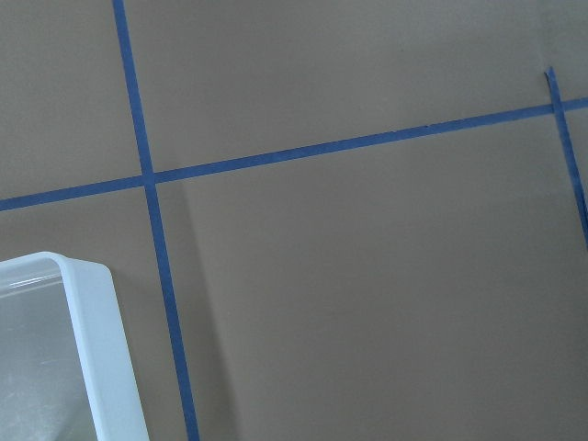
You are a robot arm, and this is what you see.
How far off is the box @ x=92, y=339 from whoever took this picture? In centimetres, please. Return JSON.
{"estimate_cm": 30.1}
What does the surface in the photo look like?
Plain grey-brown, marked with blue lines
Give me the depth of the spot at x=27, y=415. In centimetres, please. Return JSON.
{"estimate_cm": 36.7}
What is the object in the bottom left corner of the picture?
It is a white container with a raised rim, only partly in view.
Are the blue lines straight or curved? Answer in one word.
Straight
